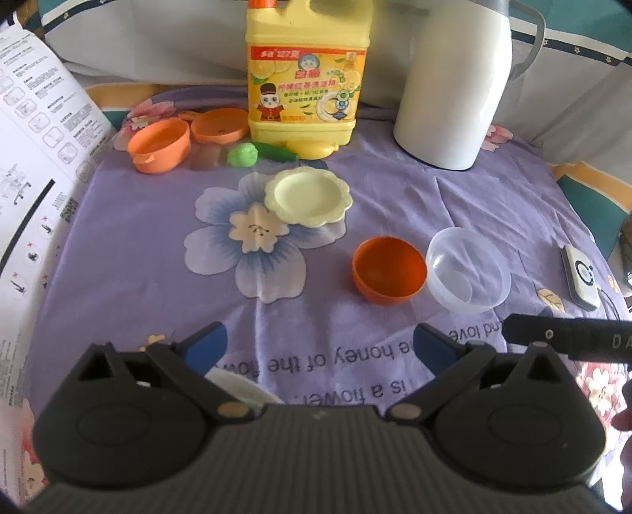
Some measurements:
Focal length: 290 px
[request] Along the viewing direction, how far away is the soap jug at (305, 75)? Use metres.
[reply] approx. 0.31 metres
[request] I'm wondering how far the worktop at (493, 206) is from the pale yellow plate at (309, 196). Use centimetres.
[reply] approx. 26 centimetres
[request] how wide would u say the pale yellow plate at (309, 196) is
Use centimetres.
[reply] approx. 10 centimetres
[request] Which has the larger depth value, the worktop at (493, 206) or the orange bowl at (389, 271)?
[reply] the worktop
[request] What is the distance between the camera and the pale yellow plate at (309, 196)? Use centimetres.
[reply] approx. 34 centimetres
